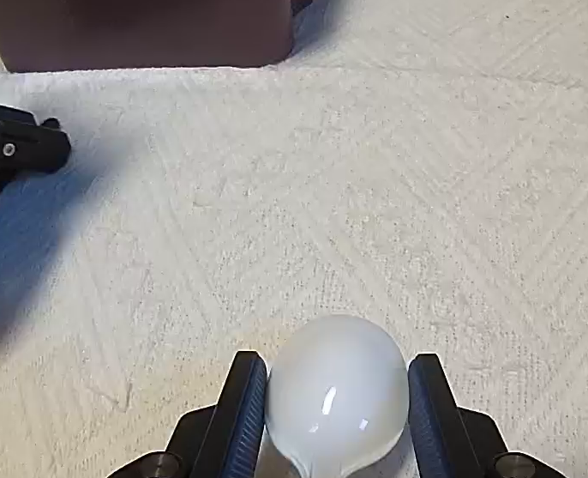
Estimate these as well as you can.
Query: What's the z-distance of the spot at (316, 102) from the camera? Measure in centimeters. Round it. Leave out the unit.
Result: 21
Query: What's the z-distance of the spot at (179, 468) from the camera? Measure in centimeters. Round it. Leave out the unit.
Result: 8
Query: What's the z-distance of the spot at (259, 341) from the camera? Measure in centimeters. Round it. Leave out the unit.
Result: 15
Query: What's the z-distance of the spot at (137, 183) from the camera? Measure in centimeters. Round it. Leave out the unit.
Result: 20
Query: What's the z-distance of the spot at (445, 48) from the camera? Measure in centimeters. Round it. Leave out the unit.
Result: 23
Query: What's the z-distance of the spot at (219, 418) from the camera? Measure in centimeters. Round it. Leave out the unit.
Result: 9
Query: Guess how far the spot at (410, 468) is from the lens. Measure in centimeters. Round it. Leave out the unit.
Result: 13
